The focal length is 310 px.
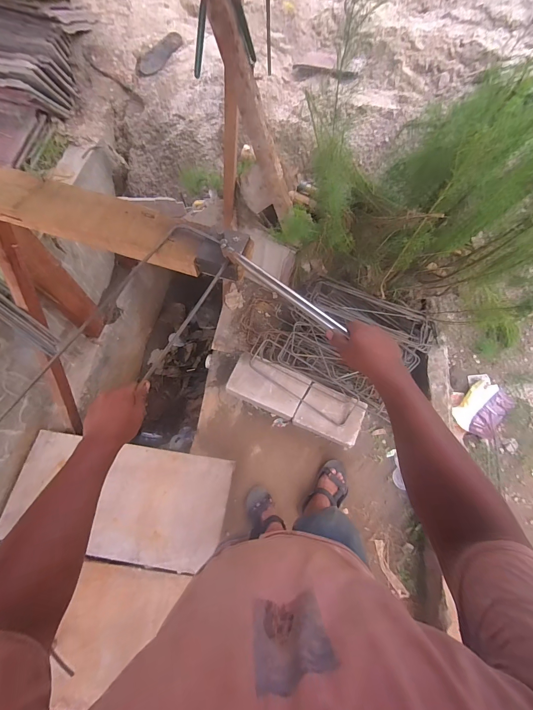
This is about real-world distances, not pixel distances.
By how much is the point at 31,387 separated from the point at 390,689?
1429 mm

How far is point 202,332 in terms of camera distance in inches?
81.95

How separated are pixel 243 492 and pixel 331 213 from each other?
1.099 metres

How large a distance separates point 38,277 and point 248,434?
3.385ft

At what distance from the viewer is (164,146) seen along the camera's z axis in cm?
139.5

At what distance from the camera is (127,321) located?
1.757 m

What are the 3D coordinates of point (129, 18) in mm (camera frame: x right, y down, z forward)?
(-616, -1517, 1417)

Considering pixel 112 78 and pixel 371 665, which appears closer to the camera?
pixel 371 665

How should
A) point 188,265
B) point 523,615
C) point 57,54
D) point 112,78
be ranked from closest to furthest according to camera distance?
point 523,615 → point 188,265 → point 57,54 → point 112,78

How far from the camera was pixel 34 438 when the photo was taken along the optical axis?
127.0cm

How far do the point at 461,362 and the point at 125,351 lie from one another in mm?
1692

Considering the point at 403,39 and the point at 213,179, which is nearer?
the point at 213,179

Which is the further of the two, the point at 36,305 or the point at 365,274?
the point at 365,274

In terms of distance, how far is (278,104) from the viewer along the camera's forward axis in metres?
1.393

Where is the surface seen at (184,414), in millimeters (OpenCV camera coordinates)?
(-526, 383, 2005)

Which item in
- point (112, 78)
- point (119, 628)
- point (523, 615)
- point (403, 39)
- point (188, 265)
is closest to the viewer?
point (523, 615)

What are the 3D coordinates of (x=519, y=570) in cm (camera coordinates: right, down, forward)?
(23.0, 19.6, 28.5)

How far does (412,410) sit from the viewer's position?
0.420 m

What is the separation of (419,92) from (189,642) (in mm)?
2174

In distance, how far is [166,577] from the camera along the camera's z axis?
3.739ft

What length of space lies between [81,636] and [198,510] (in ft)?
1.557

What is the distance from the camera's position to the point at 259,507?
124.6 cm

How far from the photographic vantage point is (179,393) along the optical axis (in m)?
2.003
